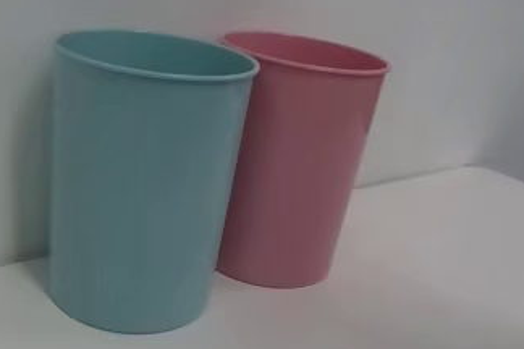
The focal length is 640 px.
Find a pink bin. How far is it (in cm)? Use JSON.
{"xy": [308, 123], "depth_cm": 55.9}
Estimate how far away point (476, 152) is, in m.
1.055
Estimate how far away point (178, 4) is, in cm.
59.5
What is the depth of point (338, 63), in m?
0.664
